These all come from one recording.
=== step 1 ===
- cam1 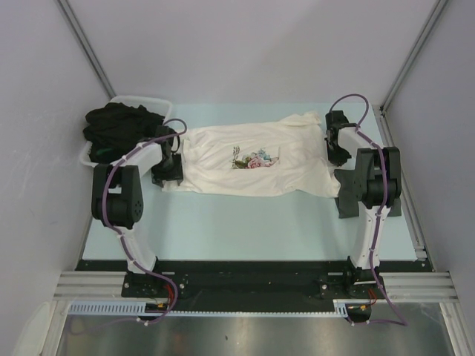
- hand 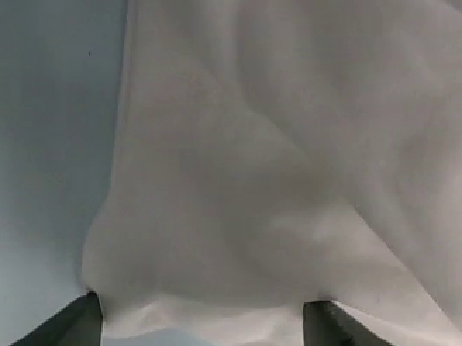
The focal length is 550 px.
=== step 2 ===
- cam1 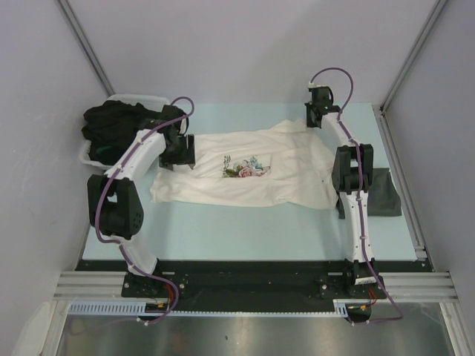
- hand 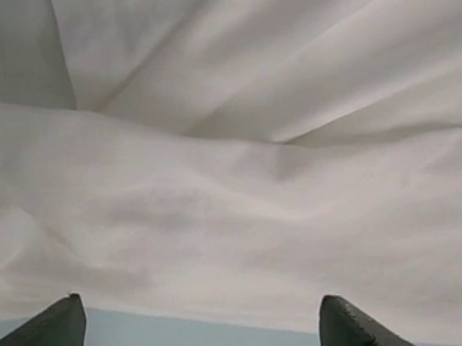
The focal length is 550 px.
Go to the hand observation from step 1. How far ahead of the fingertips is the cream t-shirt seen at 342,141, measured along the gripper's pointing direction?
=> Estimated 1.5 cm.
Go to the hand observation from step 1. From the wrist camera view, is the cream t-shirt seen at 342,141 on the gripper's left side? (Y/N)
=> N
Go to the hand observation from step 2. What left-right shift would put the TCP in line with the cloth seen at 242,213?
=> About 1.8 cm right.
